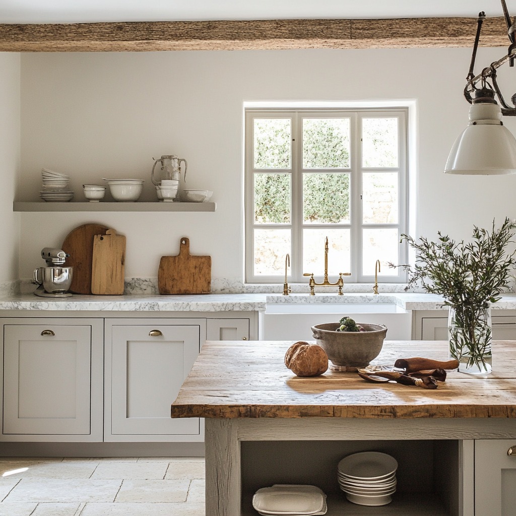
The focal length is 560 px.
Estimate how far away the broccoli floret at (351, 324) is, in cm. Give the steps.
Edge pixels: (336, 329), (364, 329)
Real size ~ 9.7 cm
Size in pixels = 364 - 336 = 28 px
Depth = focal length * real size / size in pixels = 560 * 9.7 / 28 = 194.0 cm
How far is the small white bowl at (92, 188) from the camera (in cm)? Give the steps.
Edge pixels: (83, 188), (105, 189)
Real size ~ 15.8 cm
Size in pixels = sqrt((105 - 83)**2 + (189 - 188)**2) = 22 px
Depth = focal length * real size / size in pixels = 560 * 15.8 / 22 = 402.2 cm
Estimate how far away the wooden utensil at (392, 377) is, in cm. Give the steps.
Edge pixels: (358, 373), (437, 383)
Real size ~ 25.1 cm
Size in pixels = sqrt((437 - 358)**2 + (383 - 373)**2) = 80 px
Depth = focal length * real size / size in pixels = 560 * 25.1 / 80 = 175.7 cm
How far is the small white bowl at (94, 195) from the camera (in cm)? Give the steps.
Edge pixels: (83, 192), (105, 192)
Real size ~ 14.8 cm
Size in pixels = 105 - 83 = 22 px
Depth = focal length * real size / size in pixels = 560 * 14.8 / 22 = 376.7 cm
